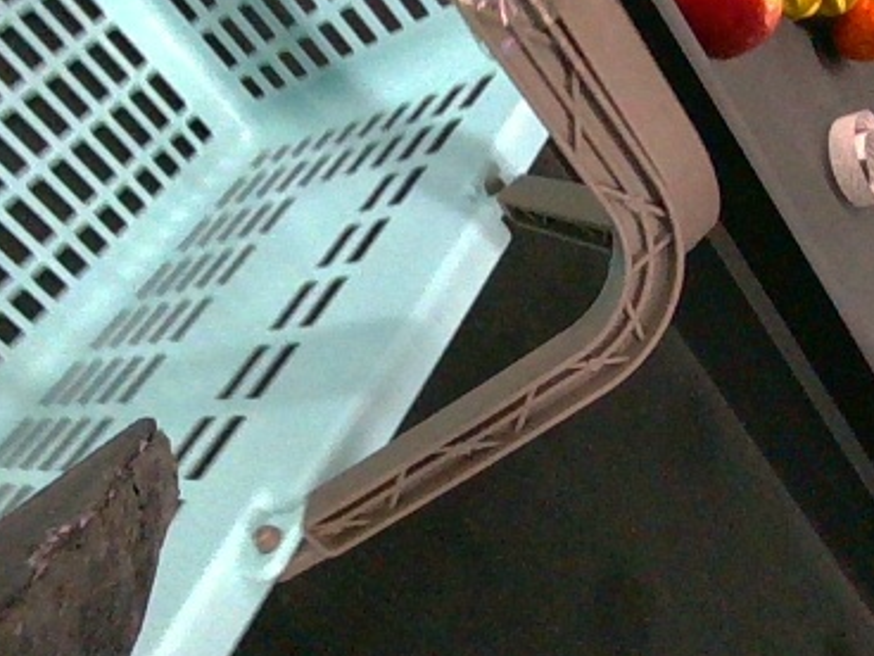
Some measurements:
fingertip distance (the basket at (105, 115)) = 37.9 cm
